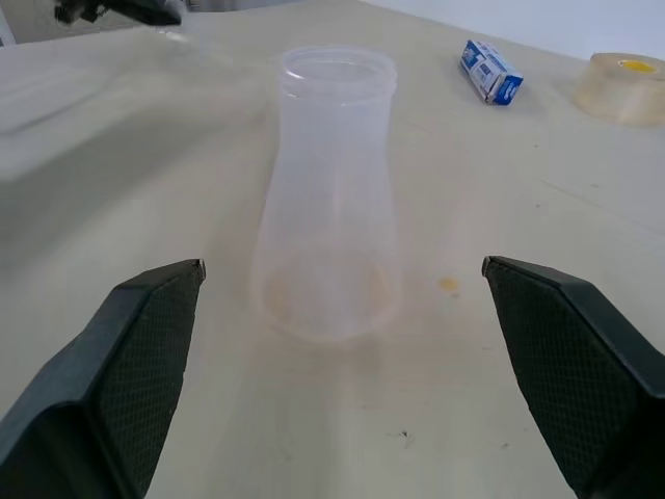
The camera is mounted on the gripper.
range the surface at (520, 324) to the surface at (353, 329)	13.7 centimeters
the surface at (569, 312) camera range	6.9 centimeters
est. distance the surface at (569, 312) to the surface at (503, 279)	2.5 centimeters
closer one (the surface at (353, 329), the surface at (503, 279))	the surface at (503, 279)
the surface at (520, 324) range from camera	8.5 centimeters
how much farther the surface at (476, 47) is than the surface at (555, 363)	44.9 centimeters
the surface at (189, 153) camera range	34.7 centimeters
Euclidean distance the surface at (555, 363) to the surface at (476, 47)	54.9 centimeters
